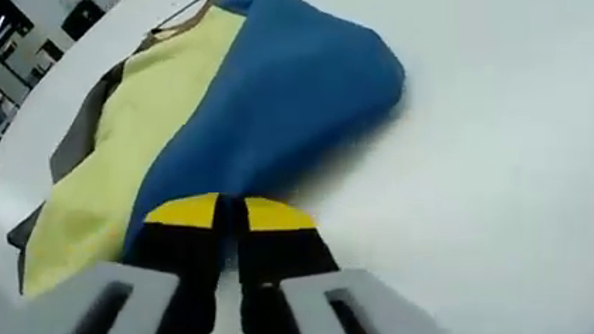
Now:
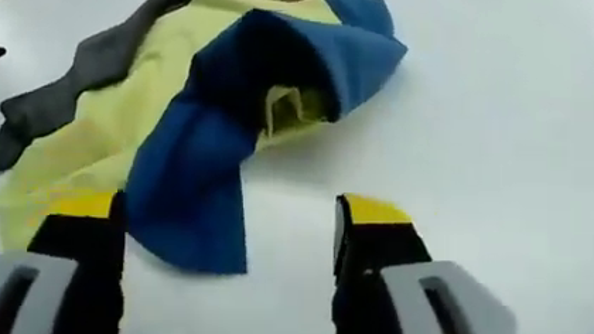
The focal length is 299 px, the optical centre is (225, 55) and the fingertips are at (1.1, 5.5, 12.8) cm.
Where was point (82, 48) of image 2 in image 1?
[53, 157]
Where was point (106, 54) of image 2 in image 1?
[71, 148]
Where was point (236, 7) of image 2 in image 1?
[157, 58]
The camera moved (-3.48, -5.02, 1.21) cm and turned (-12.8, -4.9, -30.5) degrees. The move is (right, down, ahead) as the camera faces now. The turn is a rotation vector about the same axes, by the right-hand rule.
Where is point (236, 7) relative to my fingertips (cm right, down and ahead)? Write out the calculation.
In image 1: (157, 58)
Lens distortion: small
Corrected for the turn = (157, 58) rotated by (12.8, 4.9, 30.5) degrees = (206, -36)
Disparity in y = -36 - 7 = -43 px
Pixels from centre = -36 - 55 = -91 px
Depth = (focal length · move down - pixels from centre · move ahead) / disparity = (299 · (-5.02) - (-91) · 1.21) / (-43) = (-1500.98 - (-110.11)) / (-43) = -1390.87 / (-43) = 32.3 cm
Right of the camera ≈ 1.3 cm
Down from the camera ≈ -5.3 cm
Offset = (right, down, depth) - fingertips = (1.3, -5.3, 32.3) - (1.1, 5.5, 12.8) = (0.2, -10.8, 19.5) cm
Would closing now pinch that exact spot? no
